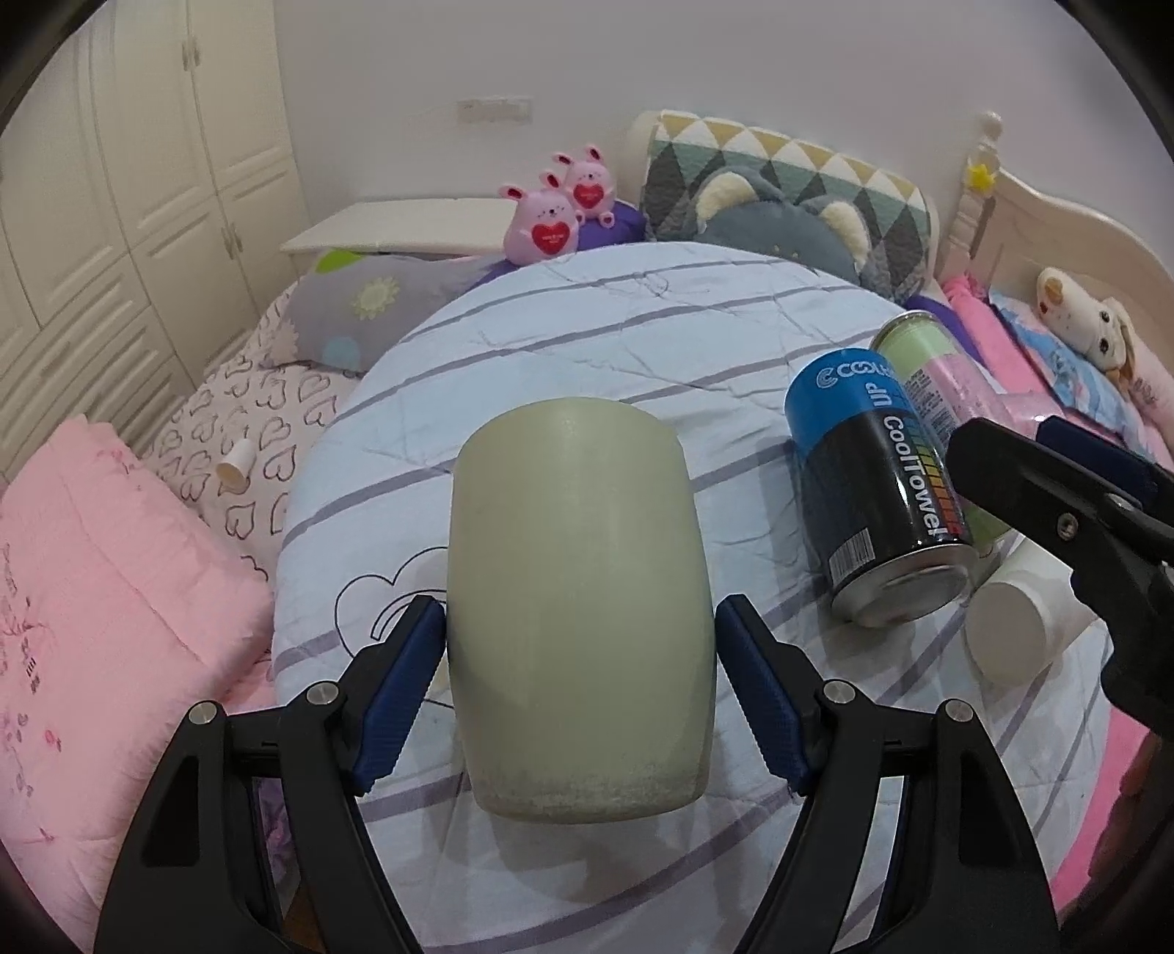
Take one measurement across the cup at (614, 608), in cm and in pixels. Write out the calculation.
Physical size ~ 6.5 cm
Opposite edges: (448, 616), (711, 604)
Size in the image = sqrt((711 - 448)**2 + (616 - 604)**2) = 263 px
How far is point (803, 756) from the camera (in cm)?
5.9
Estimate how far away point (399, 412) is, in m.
0.22
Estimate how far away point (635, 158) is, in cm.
80.4
